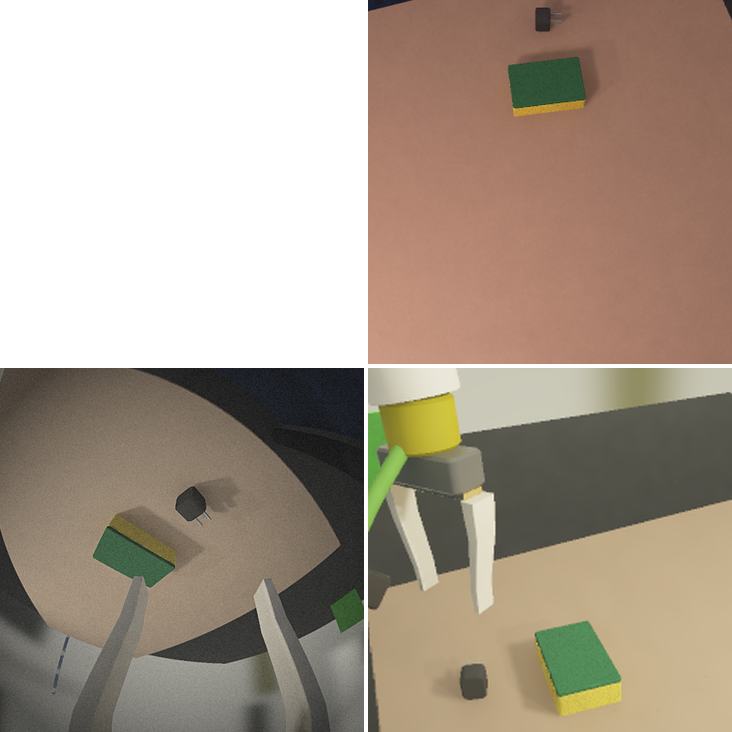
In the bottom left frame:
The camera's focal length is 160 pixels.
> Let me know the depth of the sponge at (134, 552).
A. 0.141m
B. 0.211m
B
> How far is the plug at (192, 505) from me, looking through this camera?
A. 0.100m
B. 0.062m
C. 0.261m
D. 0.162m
D
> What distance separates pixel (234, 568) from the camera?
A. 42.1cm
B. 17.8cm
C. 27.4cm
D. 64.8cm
C
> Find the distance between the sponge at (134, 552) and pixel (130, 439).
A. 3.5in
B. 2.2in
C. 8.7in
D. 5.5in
D
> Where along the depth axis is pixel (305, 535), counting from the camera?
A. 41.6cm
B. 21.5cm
B
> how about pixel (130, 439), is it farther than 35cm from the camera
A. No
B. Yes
A
